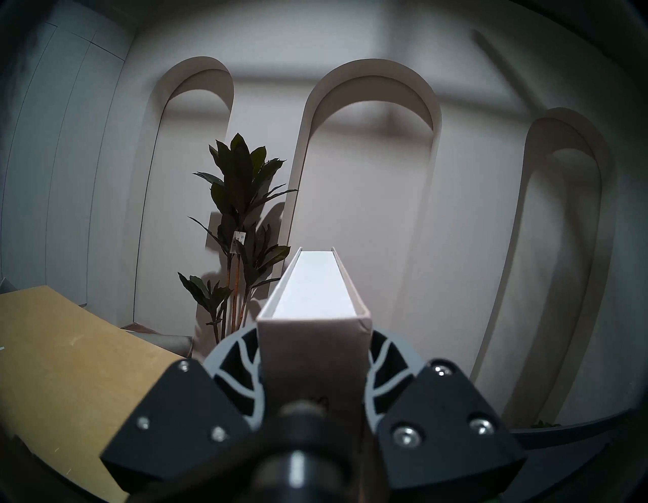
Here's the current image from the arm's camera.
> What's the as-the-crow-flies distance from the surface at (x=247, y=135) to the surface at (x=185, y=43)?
1.03 meters
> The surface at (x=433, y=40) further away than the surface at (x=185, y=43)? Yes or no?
no
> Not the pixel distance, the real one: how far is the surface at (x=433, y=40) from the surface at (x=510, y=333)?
1.90 meters
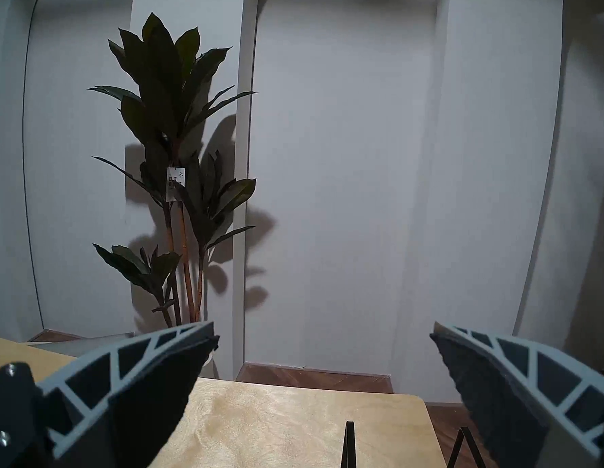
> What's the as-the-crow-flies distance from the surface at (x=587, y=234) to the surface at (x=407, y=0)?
1.43 meters
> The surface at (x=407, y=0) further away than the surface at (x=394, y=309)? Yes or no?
no
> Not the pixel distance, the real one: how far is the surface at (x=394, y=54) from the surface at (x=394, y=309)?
1.20 meters
